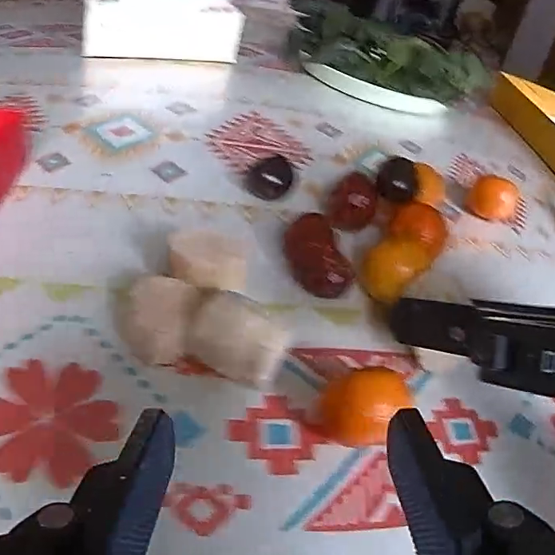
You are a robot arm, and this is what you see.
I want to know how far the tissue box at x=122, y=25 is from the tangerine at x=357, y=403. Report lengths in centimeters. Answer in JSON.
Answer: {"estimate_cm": 36.7}
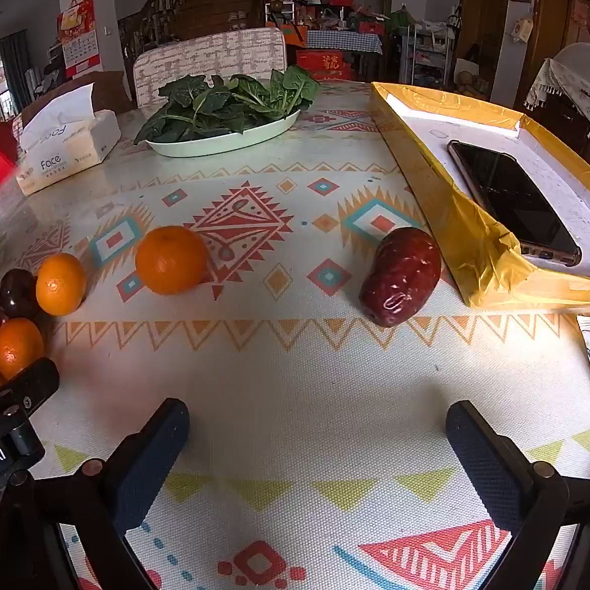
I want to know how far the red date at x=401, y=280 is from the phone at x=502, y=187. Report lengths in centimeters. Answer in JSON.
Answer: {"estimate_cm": 15.5}
